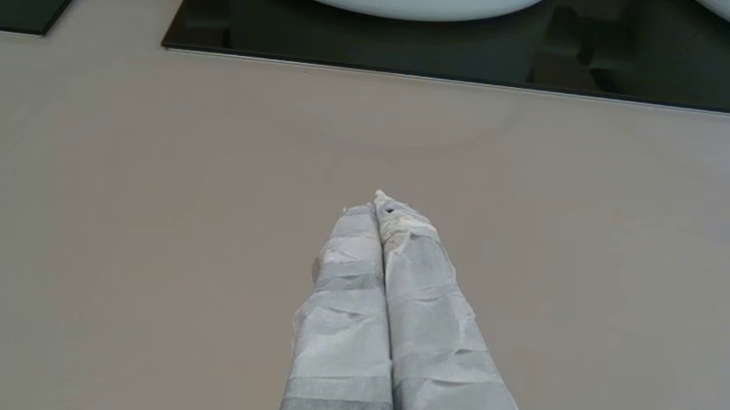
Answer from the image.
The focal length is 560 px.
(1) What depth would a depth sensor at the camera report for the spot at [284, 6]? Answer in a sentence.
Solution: It's 41.9 cm away.
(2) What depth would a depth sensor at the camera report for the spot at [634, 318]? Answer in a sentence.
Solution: It's 27.1 cm away.
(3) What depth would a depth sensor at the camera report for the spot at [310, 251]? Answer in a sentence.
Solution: It's 28.2 cm away.
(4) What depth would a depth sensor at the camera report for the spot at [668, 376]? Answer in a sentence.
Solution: It's 25.2 cm away.
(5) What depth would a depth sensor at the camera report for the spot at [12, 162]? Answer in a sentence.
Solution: It's 30.0 cm away.
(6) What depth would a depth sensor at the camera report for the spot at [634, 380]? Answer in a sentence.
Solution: It's 24.9 cm away.
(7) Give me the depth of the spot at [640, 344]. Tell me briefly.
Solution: Approximately 26.2 cm.
